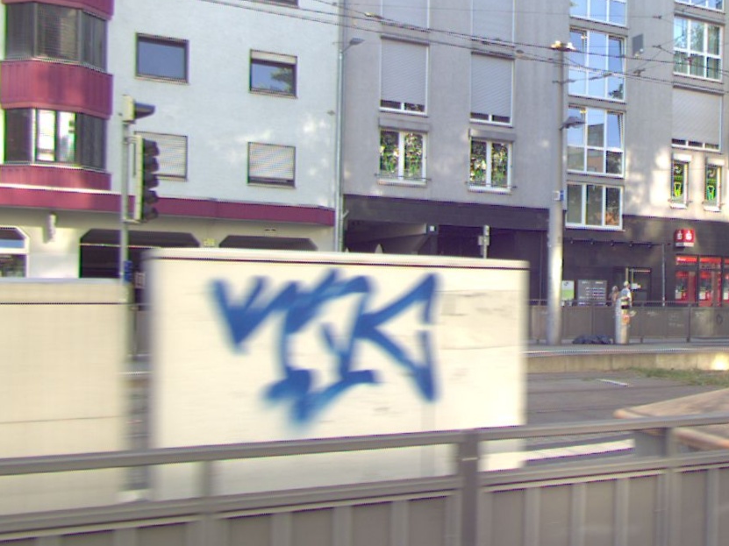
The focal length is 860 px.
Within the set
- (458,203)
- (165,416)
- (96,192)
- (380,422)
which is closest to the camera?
(165,416)

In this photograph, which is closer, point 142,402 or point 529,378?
point 142,402

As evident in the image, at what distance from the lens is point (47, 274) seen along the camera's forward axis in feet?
86.0

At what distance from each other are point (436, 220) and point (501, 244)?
5.38m

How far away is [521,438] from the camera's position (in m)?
2.77

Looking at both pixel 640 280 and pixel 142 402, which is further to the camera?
pixel 640 280

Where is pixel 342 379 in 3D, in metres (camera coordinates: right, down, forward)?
(-0.06, 0.30, 2.58)

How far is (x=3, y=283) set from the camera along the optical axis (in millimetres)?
26050

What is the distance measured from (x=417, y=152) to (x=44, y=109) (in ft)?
36.4

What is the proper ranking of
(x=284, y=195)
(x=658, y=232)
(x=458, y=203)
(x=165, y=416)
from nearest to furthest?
(x=165, y=416), (x=284, y=195), (x=458, y=203), (x=658, y=232)

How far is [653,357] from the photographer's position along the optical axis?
15.7 meters

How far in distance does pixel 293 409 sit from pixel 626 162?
32.0m

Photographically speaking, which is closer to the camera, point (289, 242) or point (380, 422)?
point (380, 422)

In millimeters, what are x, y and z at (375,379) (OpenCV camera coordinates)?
(39, 306, 2617)

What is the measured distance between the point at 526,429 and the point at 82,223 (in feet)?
83.2

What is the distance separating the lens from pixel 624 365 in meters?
15.5

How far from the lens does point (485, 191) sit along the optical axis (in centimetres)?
3061

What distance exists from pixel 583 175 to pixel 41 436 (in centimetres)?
3103

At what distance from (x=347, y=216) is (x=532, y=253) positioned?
293 inches

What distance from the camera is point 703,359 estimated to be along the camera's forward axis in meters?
16.1

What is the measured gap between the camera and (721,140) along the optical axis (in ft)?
112

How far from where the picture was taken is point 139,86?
2711 cm

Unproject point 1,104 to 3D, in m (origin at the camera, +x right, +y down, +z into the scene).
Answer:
(-9.55, -4.35, 25.78)
